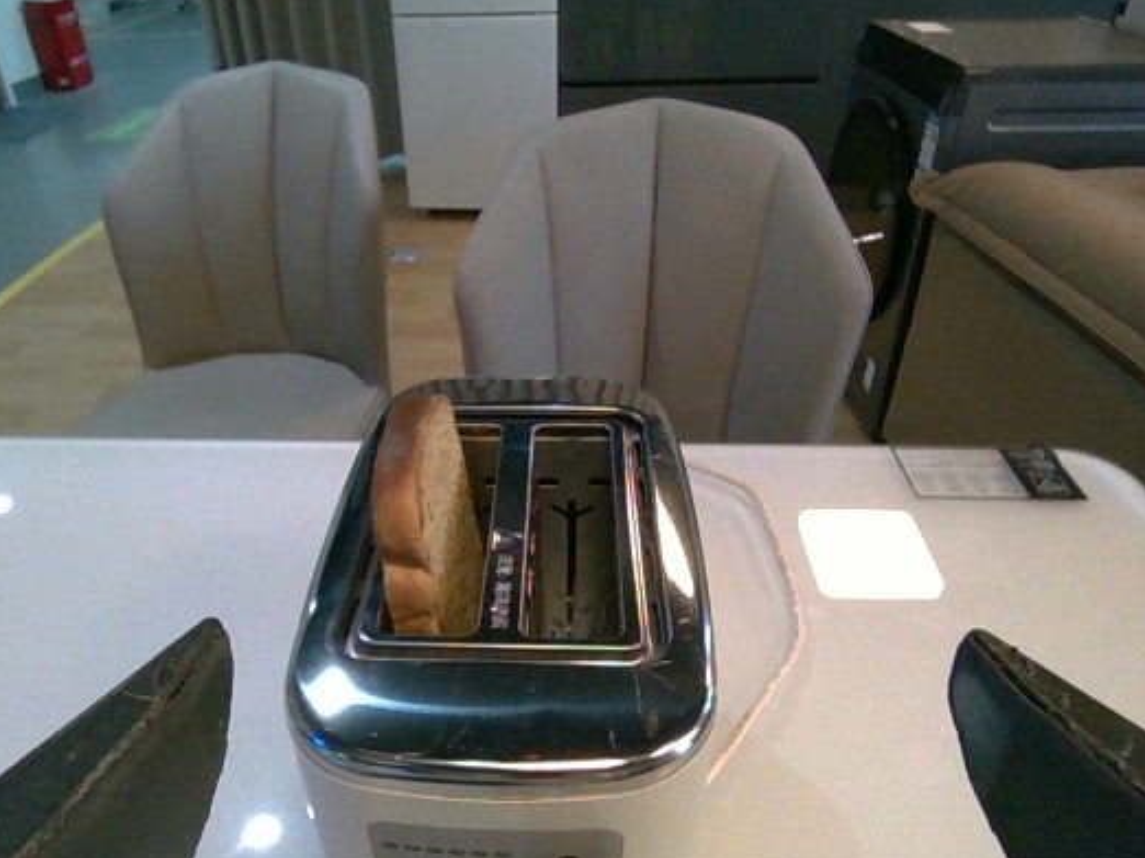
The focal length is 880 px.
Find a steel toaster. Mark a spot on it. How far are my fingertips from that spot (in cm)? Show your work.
Where the fingertips would meet: at (586, 656), depth ≈ 10.0 cm
Steel toaster: at (505, 777), depth ≈ 26.5 cm
Ahead = object depth - fingertip depth = 26.5 - 10.0 = 16.5 cm
Right of the fingertips ≈ -1.1 cm
Down from the fingertips ≈ 7.4 cm
Total distance = √(ahead² + right² + down²) = √(16.5² + (-1.1)² + 7.4²) = 18.1 cm
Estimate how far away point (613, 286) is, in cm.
113.7
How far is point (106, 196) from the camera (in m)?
1.362
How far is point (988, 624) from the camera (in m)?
0.582
